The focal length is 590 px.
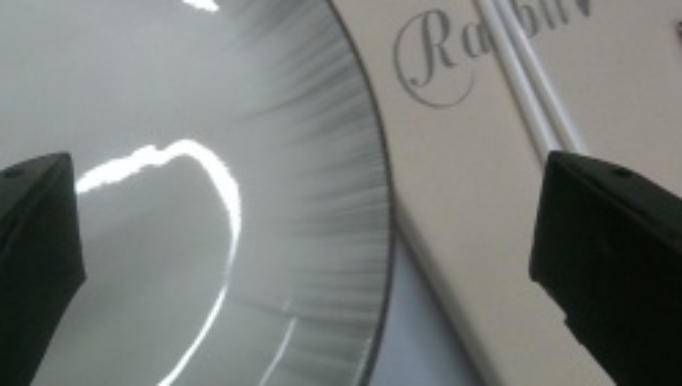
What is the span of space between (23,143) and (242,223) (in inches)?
2.15

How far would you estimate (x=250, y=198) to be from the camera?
0.462ft

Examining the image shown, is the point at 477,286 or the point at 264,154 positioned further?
the point at 477,286

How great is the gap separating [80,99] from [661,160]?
0.631ft

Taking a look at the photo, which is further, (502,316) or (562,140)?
(562,140)

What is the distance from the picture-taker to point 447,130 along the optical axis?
183mm

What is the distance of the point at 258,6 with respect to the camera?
14.5 centimetres

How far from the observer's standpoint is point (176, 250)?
136mm

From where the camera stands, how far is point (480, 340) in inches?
6.41

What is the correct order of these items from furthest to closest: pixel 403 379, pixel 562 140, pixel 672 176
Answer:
1. pixel 672 176
2. pixel 562 140
3. pixel 403 379

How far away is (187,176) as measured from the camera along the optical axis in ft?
0.456

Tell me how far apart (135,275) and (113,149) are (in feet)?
0.099

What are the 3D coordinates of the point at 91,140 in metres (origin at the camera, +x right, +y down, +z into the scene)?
(-0.059, -0.012, 0.133)

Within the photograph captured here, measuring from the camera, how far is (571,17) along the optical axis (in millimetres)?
225

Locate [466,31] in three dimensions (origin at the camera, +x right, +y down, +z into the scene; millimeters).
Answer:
(41, -53, 200)

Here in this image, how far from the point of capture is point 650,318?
7.3 centimetres

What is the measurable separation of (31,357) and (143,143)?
7.6 centimetres

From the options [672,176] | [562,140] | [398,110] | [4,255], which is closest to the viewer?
[4,255]

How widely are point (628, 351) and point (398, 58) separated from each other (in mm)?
122

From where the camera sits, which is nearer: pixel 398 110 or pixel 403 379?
pixel 403 379

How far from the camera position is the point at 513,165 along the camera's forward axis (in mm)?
190

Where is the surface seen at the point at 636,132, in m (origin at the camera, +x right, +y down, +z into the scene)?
(0.100, -0.021, 0.221)

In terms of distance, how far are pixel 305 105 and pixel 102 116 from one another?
49 millimetres
